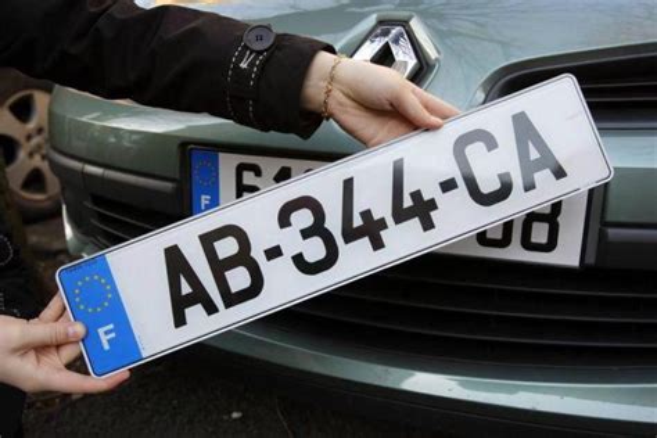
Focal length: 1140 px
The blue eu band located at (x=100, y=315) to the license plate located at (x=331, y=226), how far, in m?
Around 0.244 m

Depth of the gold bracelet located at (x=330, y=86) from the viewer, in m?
Around 1.071 m

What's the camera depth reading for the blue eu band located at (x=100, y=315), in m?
Around 1.111 m

